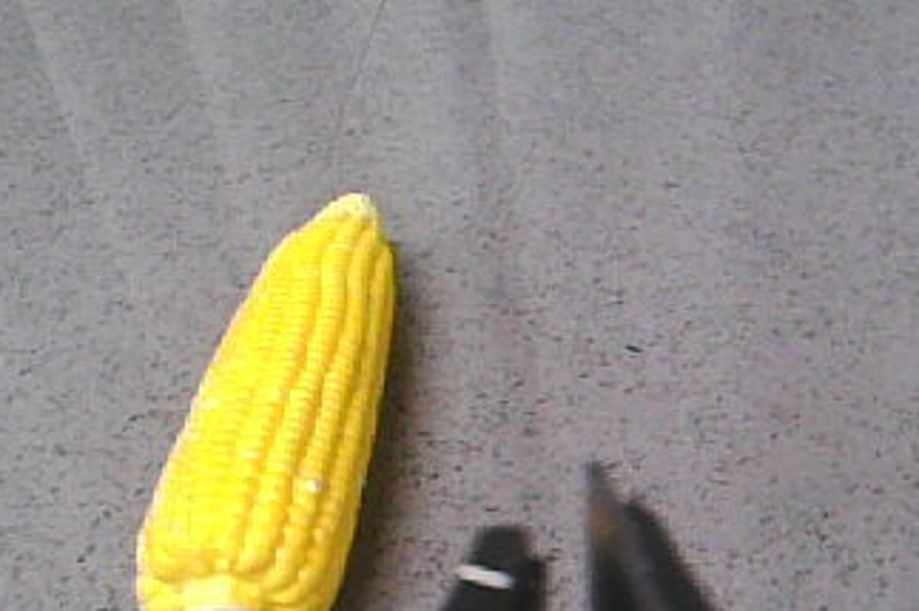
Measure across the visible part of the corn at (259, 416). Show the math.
Actual size ≈ 4.8 cm
Opposite edges: (197, 396), (372, 454)
Size in pixels = sqrt((372 - 197)^2 + (454 - 396)^2) = 184 px
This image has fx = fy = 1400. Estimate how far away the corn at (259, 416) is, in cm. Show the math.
Distance = focal length * actual size / size in pixels = 1400 * 4.8 / 184 = 36.5 cm
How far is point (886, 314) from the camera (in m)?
0.44
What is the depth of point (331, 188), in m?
0.54
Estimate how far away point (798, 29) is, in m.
0.61
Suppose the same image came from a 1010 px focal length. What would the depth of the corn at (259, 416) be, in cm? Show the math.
Distance = focal length * actual size / size in pixels = 1010 * 4.8 / 184 = 26.3 cm
